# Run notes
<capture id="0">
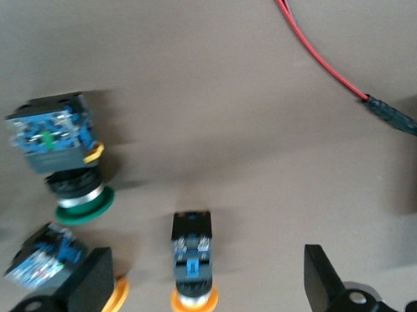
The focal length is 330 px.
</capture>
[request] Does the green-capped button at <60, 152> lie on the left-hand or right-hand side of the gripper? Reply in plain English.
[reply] The lateral correction needed for the green-capped button at <60, 152> is to the left.
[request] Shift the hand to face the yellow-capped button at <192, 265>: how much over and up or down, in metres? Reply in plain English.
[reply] The gripper is lined up with the yellow-capped button at <192, 265> once it moves 0.018 metres left and 0.043 metres down.
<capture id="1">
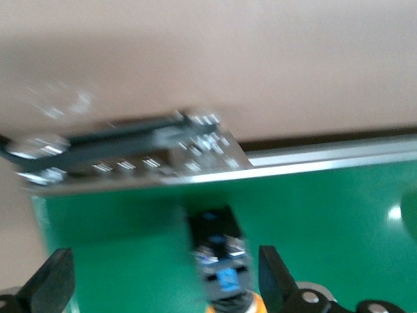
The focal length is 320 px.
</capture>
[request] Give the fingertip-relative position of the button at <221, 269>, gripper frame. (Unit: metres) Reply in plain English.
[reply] Reaching the button at <221, 269> means the fingers travel 0.029 metres right, 0.014 metres down and 0.010 metres forward.
